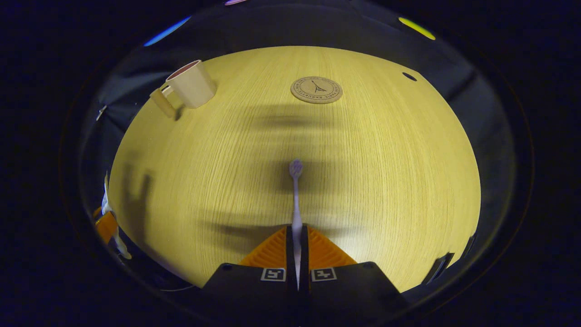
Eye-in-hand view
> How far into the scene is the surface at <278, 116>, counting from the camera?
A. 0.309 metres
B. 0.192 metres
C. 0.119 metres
B
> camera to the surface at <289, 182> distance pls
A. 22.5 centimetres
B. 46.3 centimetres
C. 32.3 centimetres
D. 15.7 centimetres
D
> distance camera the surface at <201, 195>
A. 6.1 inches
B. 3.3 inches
A
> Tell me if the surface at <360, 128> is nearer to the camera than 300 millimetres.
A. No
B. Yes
B
